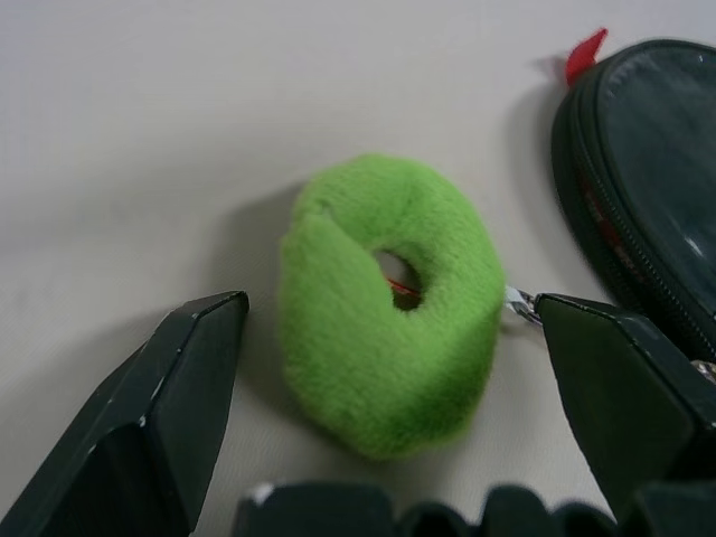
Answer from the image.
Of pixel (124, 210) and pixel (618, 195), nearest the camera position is pixel (124, 210).
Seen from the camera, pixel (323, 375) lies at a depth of 8.7 centimeters.
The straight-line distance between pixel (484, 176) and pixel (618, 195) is 4.0 centimeters.
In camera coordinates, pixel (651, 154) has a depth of 14.9 centimeters.
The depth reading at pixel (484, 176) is 14.5 centimeters.
